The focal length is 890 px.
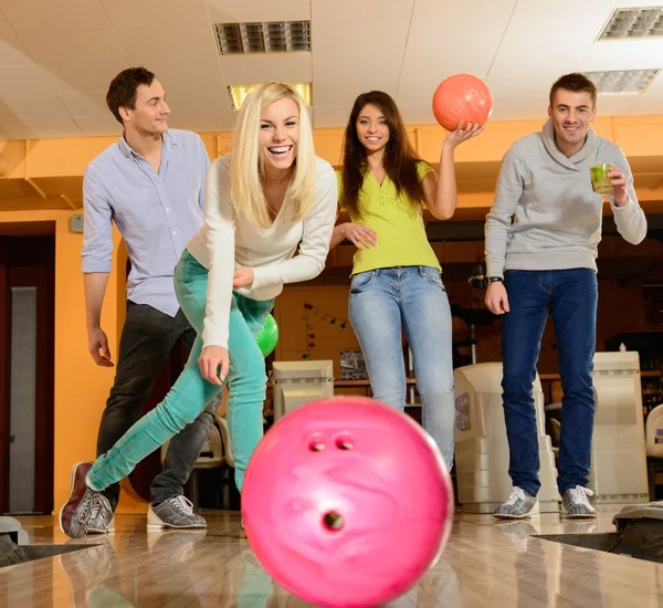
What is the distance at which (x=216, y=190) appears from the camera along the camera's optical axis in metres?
2.41

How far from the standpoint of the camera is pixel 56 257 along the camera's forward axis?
27.4 ft

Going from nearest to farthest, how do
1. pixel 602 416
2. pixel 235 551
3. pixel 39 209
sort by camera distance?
pixel 235 551 < pixel 602 416 < pixel 39 209

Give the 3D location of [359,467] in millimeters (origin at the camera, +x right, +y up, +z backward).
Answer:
(36, -210, -1152)

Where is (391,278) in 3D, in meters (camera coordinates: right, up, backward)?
(0.21, 0.09, -3.07)

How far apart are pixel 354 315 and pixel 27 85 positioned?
4603 mm

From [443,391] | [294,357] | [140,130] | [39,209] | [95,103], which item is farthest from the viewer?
[294,357]

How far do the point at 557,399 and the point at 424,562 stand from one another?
387 inches

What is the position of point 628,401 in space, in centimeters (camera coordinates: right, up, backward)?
(180, -59, -540)

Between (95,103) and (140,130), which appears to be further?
(95,103)

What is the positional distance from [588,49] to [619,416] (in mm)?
2725

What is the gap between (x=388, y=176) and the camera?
3.24 m

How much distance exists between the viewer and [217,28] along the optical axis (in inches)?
235

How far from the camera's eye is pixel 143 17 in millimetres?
5742

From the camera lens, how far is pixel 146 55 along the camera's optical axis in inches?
247

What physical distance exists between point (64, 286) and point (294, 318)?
5.43 m

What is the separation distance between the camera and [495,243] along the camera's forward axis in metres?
3.59

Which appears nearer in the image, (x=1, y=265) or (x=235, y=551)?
(x=235, y=551)

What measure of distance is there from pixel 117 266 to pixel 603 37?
462 centimetres

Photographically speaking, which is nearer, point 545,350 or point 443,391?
point 443,391

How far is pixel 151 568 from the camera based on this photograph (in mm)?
1919

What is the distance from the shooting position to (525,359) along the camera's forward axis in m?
3.51

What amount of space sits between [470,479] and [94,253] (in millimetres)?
2610
